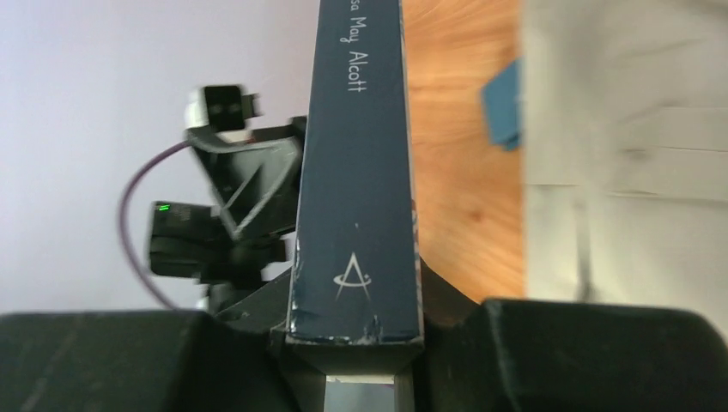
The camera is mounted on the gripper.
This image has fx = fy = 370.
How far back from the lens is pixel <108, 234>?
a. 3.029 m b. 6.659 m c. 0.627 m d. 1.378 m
c.
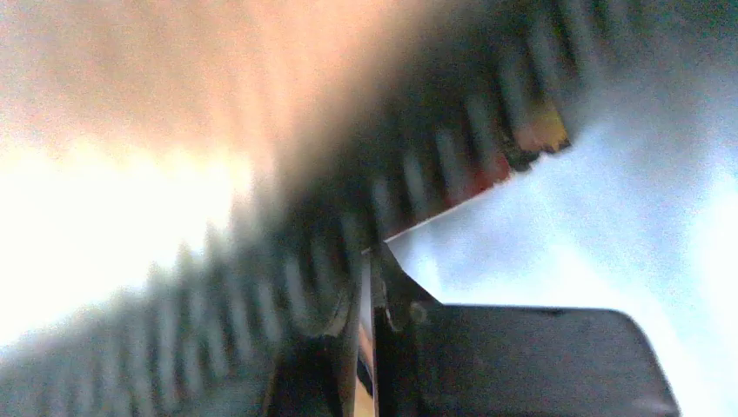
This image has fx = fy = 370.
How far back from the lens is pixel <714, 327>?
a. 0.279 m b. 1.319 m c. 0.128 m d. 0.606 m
c.
